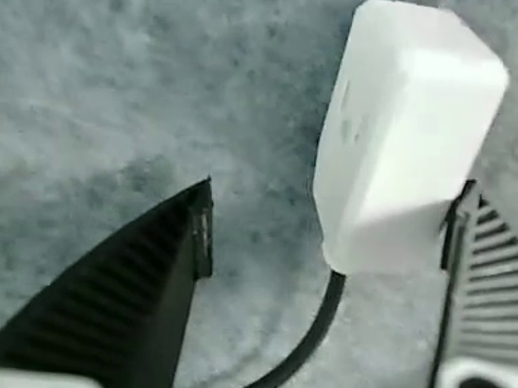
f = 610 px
Query: Estimate how far from the lens the white outlet socket is. Measure in mm.
Result: 102
Query: I need the length of the white outlet socket. Measure in mm.
Result: 53
